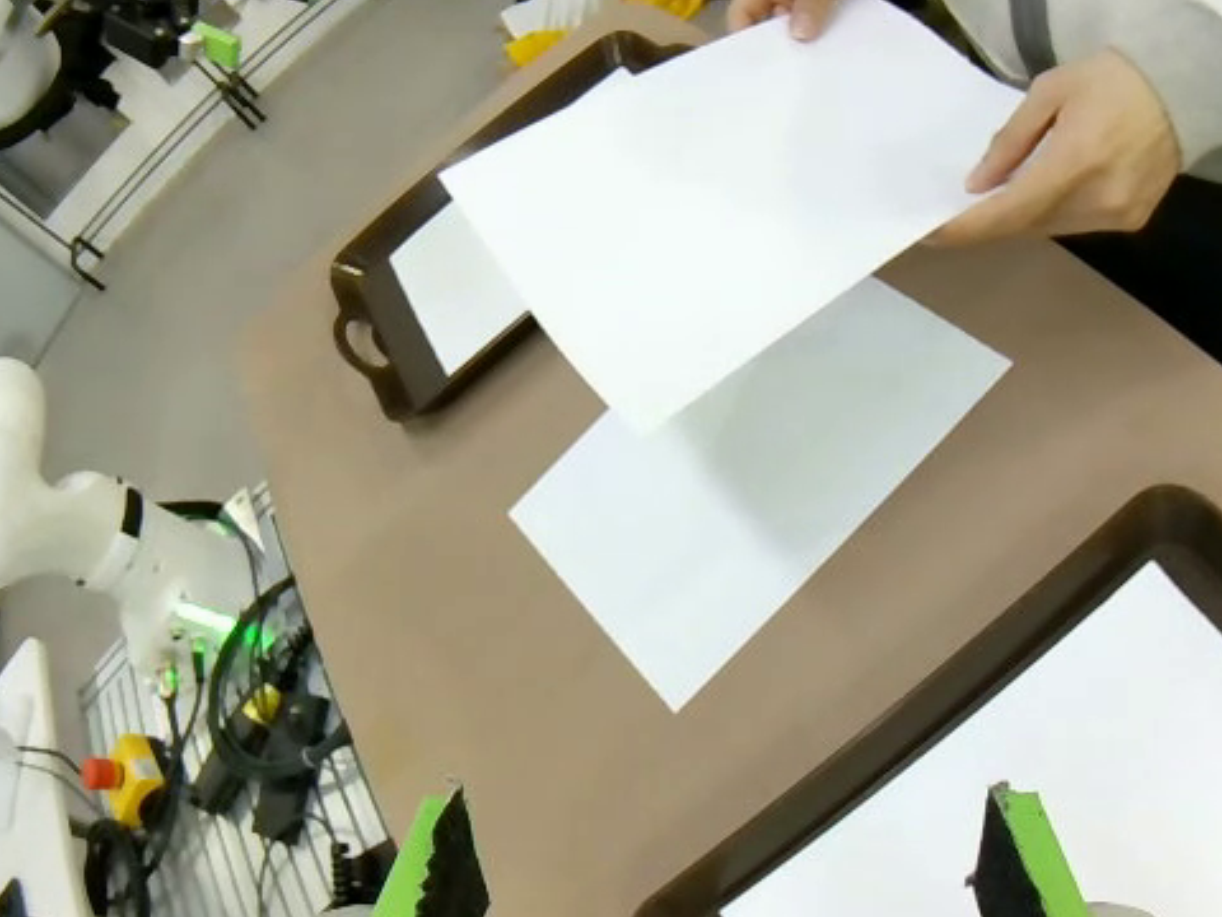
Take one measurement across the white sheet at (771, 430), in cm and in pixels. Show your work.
Real span: about 29.4 cm
Edge pixels: (590, 612), (905, 297)
Span in pixels = sqrt((905 - 590)^2 + (612 - 297)^2) = 445 px
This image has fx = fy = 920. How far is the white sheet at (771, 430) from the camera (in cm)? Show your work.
Distance from the camera = focal length * real span / span in pixels = 920 * 29.4 / 445 = 60.8 cm
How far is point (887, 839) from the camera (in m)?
0.453
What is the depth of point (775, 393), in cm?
59.8
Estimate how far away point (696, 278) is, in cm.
41.8
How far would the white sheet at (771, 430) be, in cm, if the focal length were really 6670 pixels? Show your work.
Distance from the camera = focal length * real span / span in pixels = 6670 * 29.4 / 445 = 440.7 cm
